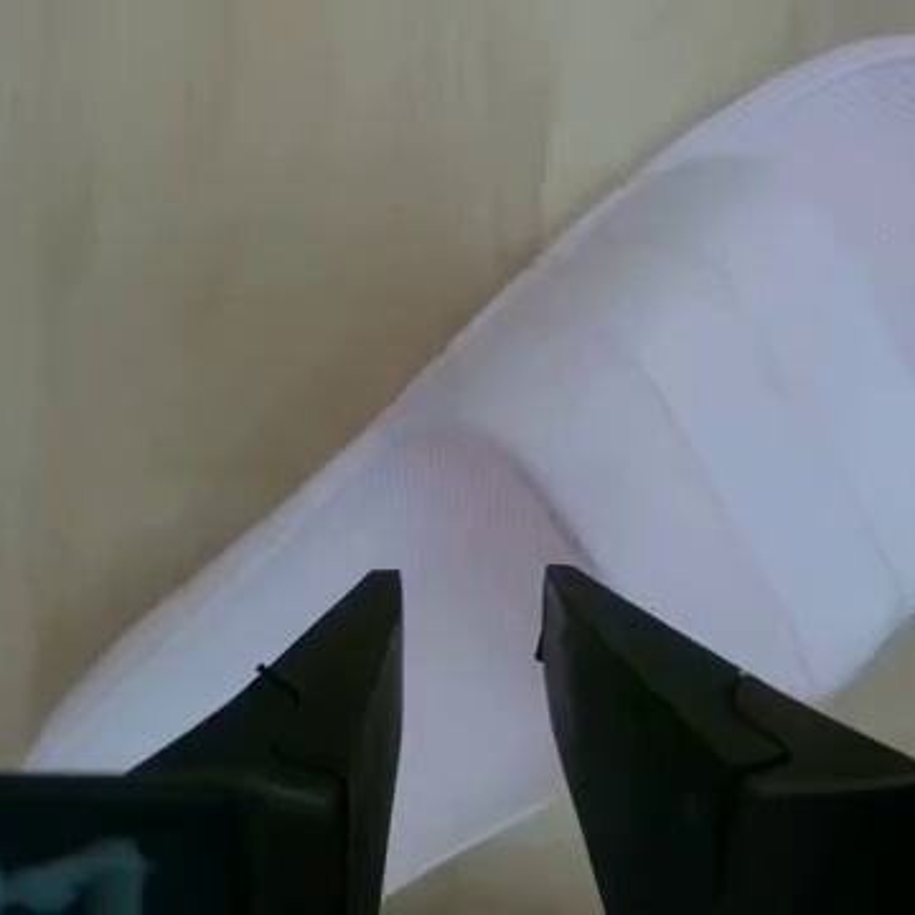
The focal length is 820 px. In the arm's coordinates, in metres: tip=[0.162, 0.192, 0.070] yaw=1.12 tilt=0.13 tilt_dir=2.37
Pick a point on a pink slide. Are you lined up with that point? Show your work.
Pink slide: pixel (710, 420)
Spot straight below the gripper: (427, 475)
Error right in the picture ~ 0.053 m
Error up in the picture ~ 0.015 m
Picture right, in the arm's axes = (cos(yaw), sin(yaw)) = (cos(1.12), sin(1.12)) = (0.436, 0.900)
Picture up, in the arm's axes = (-sin(yaw), cos(yaw)) = (-0.900, 0.436)
Move = error right * picture right + error up * picture up = 0.053 * (0.436, 0.900) + 0.015 * (-0.900, 0.436) = (0.010, 0.054) m
Target = tip + move = (0.162, 0.192) + (0.010, 0.054) = (0.172, 0.246) m
Distance to move = sqrt(0.010**2 + 0.054**2) = 0.055 m
Lined up (within 0.02 m)? 0.055 >= 0.02, so no
